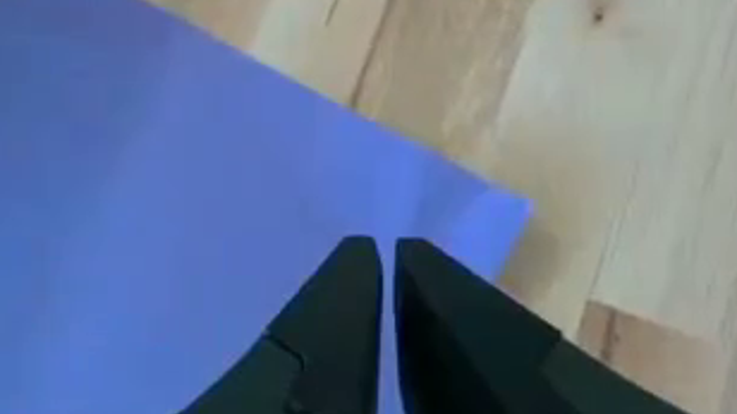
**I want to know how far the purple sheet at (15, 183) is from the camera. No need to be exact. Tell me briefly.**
Close to 264 mm.

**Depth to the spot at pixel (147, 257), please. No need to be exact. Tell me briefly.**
Looks like 256 mm.

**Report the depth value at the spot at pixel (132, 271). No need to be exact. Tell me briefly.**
Depth: 256 mm.

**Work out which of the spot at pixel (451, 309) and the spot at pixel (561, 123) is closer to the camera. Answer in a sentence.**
The spot at pixel (451, 309) is closer to the camera.

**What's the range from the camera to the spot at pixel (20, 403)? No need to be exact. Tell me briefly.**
About 248 mm.

